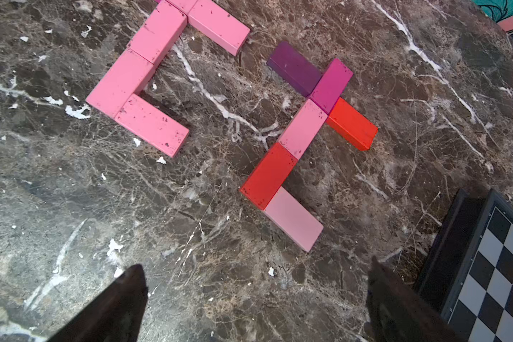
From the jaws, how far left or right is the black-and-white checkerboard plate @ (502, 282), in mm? 273 mm right, roughly.
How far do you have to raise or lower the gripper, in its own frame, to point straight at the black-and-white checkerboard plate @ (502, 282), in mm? It's 165 mm down in the gripper's frame.
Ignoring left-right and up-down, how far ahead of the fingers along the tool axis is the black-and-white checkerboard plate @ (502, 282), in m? Something like 0.113 m.
